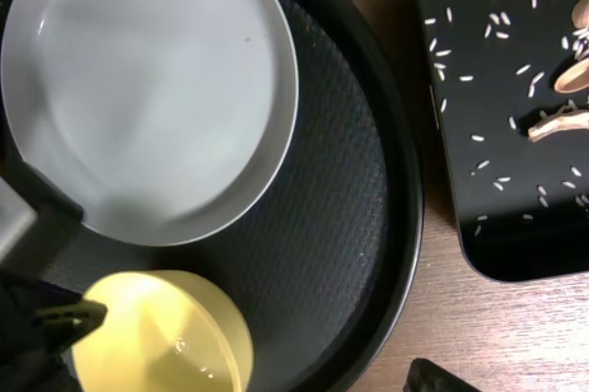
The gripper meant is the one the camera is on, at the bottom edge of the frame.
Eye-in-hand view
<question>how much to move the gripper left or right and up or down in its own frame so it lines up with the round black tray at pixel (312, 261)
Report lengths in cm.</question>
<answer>4.9 cm right; 6.0 cm down</answer>
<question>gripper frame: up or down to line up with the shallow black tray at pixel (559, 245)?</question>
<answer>down</answer>
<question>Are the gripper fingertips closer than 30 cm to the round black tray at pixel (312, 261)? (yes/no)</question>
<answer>yes</answer>
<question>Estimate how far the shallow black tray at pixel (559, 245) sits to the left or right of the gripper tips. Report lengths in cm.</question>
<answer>17.8 cm right</answer>
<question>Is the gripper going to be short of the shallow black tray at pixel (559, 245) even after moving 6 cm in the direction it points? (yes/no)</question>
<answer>yes</answer>
